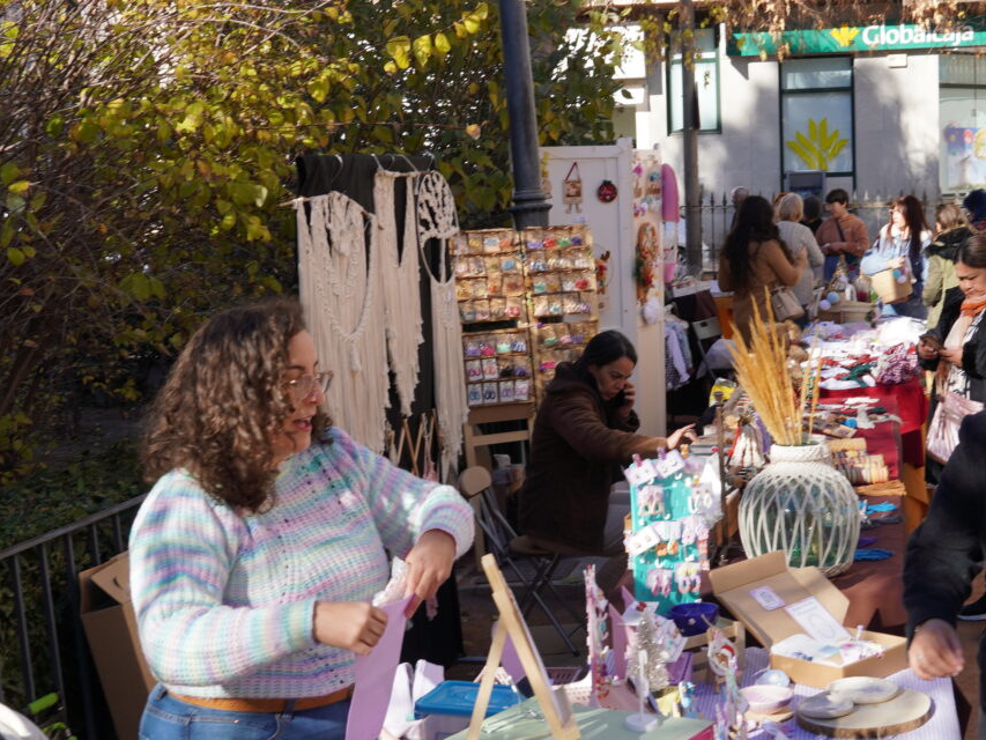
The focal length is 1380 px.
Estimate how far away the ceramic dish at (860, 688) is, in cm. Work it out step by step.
Edge pixels: (828, 687), (900, 692)
True span ≈ 15.1 cm
Span in pixels = √((900 − 828)² + (692 − 687)²) = 72 px
Depth = focal length × true span ÷ span in pixels = 1380 × 15.1 ÷ 72 = 289.4 cm
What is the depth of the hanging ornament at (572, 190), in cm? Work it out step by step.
Edge pixels: (572, 161), (574, 212)
True span ≈ 29.6 cm
Span in pixels = √((574 − 572)² + (212 − 161)²) = 51 px
Depth = focal length × true span ÷ span in pixels = 1380 × 29.6 ÷ 51 = 800.9 cm
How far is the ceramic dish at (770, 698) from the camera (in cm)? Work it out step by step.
Edge pixels: (741, 692), (793, 695)
True span ≈ 11.0 cm
Span in pixels = √((793 − 741)² + (695 − 692)²) = 52 px
Depth = focal length × true span ÷ span in pixels = 1380 × 11.0 ÷ 52 = 291.9 cm
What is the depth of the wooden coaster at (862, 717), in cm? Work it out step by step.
Edge pixels: (802, 728), (933, 701)
True span ≈ 26.5 cm
Span in pixels = √((933 − 802)² + (728 − 701)²) = 134 px
Depth = focal length × true span ÷ span in pixels = 1380 × 26.5 ÷ 134 = 272.9 cm
